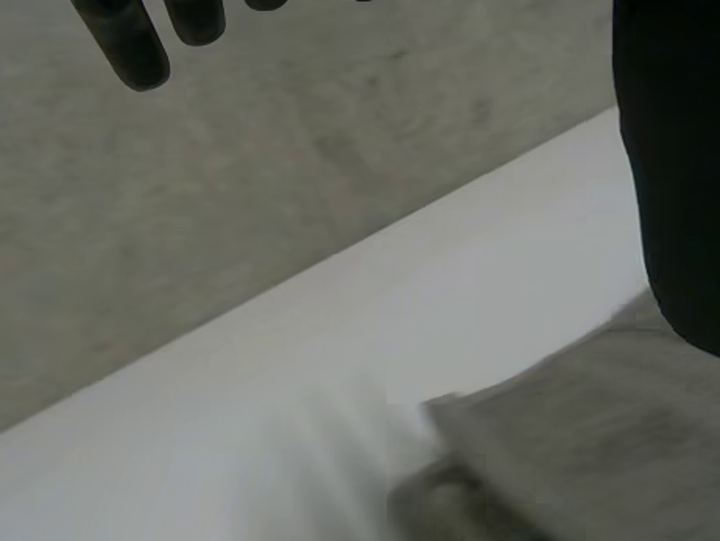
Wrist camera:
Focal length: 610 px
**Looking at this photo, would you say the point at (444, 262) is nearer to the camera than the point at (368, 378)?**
no

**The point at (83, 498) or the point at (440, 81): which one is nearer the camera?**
the point at (83, 498)

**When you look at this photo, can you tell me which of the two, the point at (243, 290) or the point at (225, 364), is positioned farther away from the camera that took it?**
the point at (243, 290)

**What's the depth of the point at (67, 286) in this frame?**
around 60.0 centimeters

